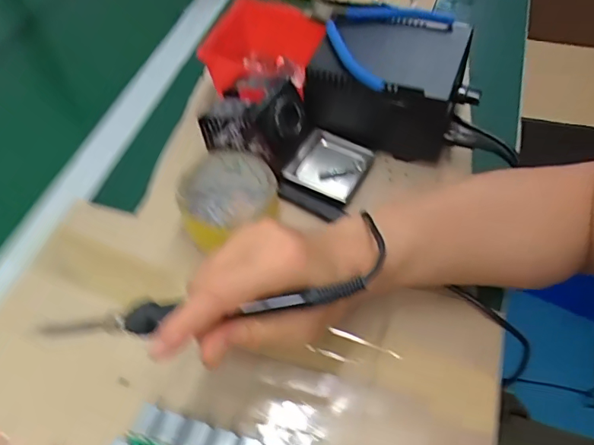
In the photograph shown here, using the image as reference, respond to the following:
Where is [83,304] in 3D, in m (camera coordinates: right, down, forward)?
(-0.179, 0.068, 0.412)

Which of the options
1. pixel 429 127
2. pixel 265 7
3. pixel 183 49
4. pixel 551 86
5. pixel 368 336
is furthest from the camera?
pixel 551 86

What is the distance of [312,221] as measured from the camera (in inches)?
17.95

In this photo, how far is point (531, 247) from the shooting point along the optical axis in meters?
0.390

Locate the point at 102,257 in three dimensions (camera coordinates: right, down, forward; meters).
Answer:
(-0.172, 0.031, 0.434)

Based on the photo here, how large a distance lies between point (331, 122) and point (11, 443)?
0.382 m

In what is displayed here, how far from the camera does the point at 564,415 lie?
1.073 metres

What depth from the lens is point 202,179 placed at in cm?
47.1

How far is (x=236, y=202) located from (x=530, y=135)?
0.398 meters

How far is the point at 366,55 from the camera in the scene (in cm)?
53.8

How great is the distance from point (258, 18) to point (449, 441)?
1.525ft

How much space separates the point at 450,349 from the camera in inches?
15.07

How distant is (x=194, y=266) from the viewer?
1.421ft

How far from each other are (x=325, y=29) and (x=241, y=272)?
299 millimetres

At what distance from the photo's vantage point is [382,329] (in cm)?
38.7

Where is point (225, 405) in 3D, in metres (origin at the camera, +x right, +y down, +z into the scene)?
(-0.053, 0.136, 0.363)

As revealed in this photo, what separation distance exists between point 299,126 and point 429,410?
0.889 ft

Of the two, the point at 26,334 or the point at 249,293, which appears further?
the point at 26,334

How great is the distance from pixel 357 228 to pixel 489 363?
151 mm

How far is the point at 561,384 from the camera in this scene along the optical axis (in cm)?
107.7

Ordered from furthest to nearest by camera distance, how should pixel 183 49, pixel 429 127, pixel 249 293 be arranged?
pixel 183 49
pixel 429 127
pixel 249 293

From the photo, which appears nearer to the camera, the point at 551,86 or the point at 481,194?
the point at 481,194

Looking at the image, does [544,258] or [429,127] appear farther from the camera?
[429,127]
